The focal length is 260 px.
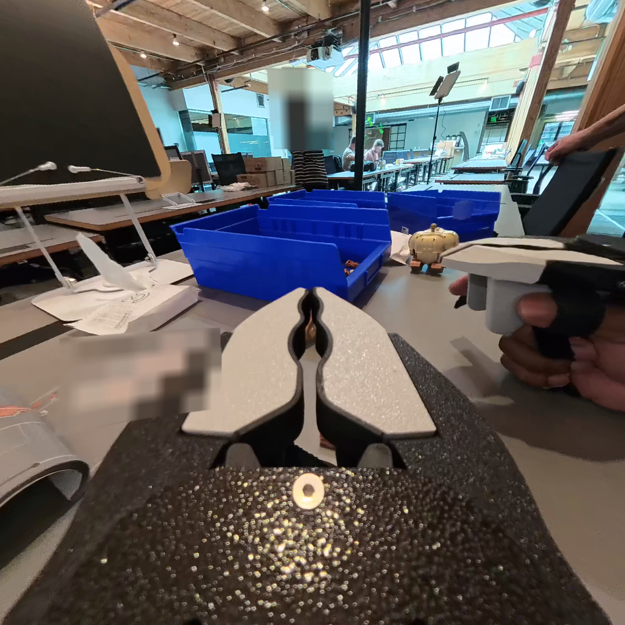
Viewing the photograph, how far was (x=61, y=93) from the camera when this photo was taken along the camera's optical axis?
0.399m

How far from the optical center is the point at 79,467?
16.7 cm

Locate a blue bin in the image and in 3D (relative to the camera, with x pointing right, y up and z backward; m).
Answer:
(270, 263), at (-0.055, 0.064, -0.343)

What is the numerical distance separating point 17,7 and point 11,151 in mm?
207

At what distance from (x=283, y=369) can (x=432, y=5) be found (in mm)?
6710

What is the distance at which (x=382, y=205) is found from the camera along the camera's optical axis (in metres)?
0.789

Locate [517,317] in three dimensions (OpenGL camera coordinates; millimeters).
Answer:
(142, -4, -182)

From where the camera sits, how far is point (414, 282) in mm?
428

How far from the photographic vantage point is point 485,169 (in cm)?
384.9

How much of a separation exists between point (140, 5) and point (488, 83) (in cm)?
617.9

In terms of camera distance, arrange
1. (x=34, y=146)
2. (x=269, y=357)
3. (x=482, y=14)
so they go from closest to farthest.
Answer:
(x=269, y=357) < (x=34, y=146) < (x=482, y=14)

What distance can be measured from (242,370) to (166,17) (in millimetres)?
7531

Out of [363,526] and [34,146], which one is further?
[34,146]

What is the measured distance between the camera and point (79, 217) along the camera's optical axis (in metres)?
1.625

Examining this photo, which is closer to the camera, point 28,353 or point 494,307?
point 494,307

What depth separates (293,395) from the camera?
72mm

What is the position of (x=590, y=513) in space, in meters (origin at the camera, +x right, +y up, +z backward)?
(0.161, -0.116, -0.152)

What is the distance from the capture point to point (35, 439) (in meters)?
0.170
